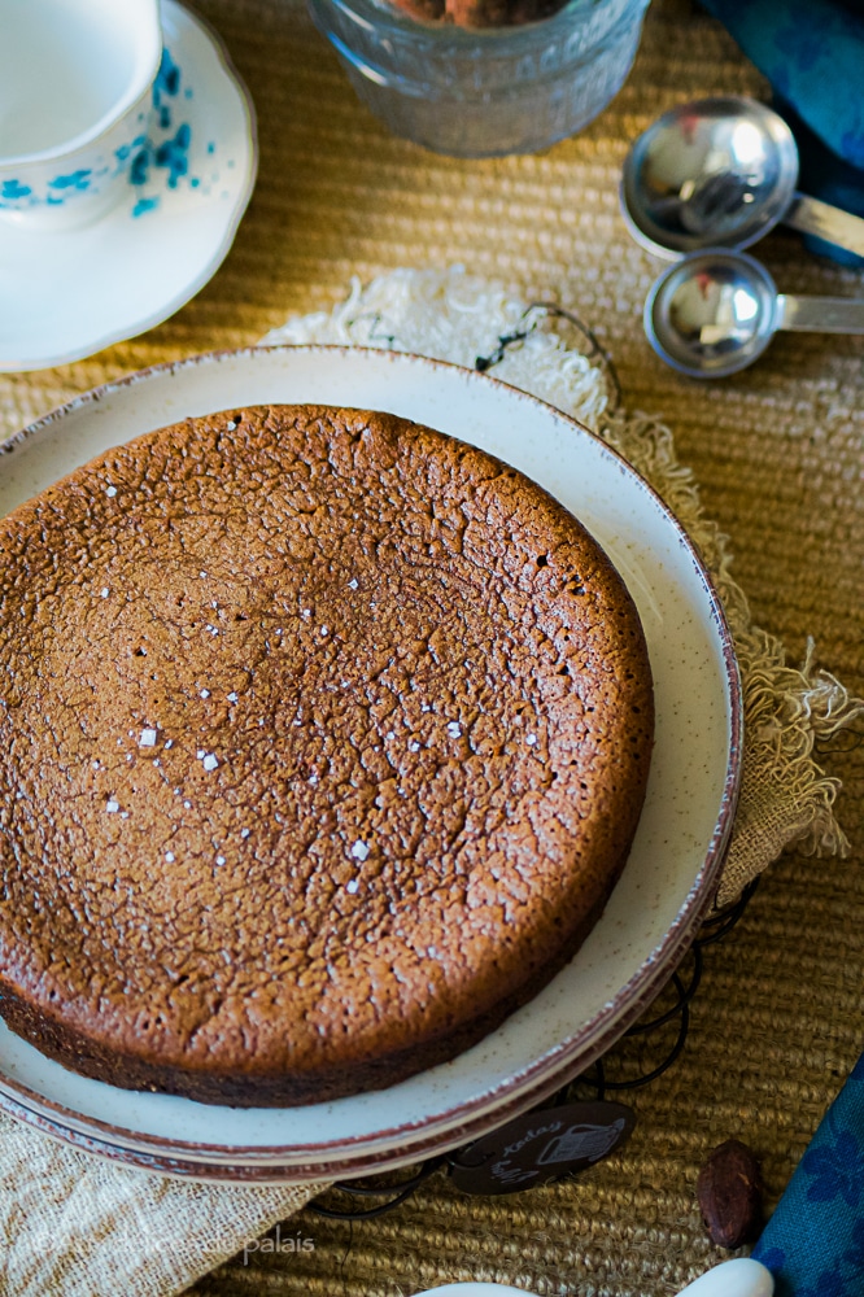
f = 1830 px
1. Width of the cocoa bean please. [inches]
0.6
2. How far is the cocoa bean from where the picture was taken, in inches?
18.2
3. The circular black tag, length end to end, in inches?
1.8
